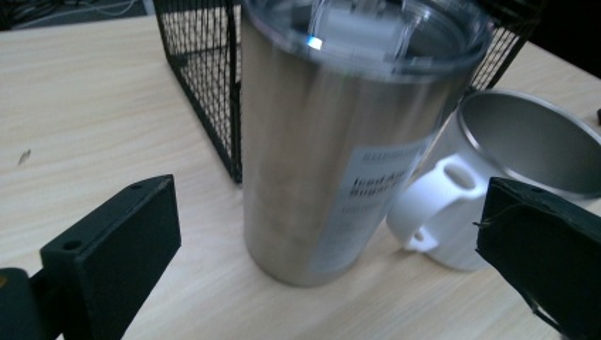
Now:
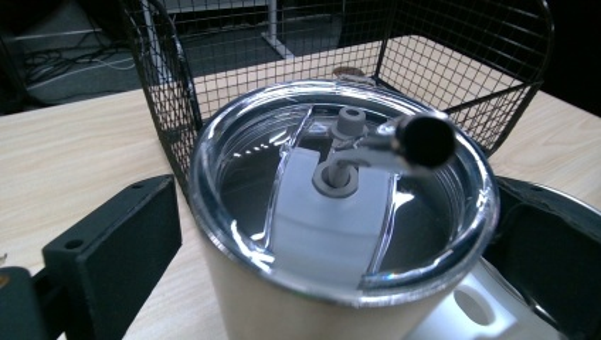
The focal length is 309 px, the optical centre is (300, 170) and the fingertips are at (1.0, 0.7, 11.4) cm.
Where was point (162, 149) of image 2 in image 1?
[171, 71]
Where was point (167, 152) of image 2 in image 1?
[177, 74]
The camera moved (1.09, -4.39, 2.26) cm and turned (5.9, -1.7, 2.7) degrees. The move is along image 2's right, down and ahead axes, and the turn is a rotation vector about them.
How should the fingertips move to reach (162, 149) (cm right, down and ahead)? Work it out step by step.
In image 1: (171, 71)
Lens distortion: small
Without the rotation = (171, 71) rotated by (-5.9, 1.7, -2.7) degrees = (181, 112)
Disparity in y = 112 - 149 = -37 px
Pixels from centre = 112 - 170 = -58 px
Depth = (focal length × move down - pixels from centre × move ahead) / disparity = (309 × (-4.39) - (-58) × 2.26) / (-37) = (-1356.51 - (-131.08)) / (-37) = -1225.43 / (-37) = 33.1 cm
Right of the camera ≈ -15.0 cm
Down from the camera ≈ -2.3 cm
Offset = (right, down, depth) - fingertips = (-15.0, -2.3, 33.1) - (1.0, 0.7, 11.4) = (-16.0, -3.0, 21.7) cm
Between the fingers? no
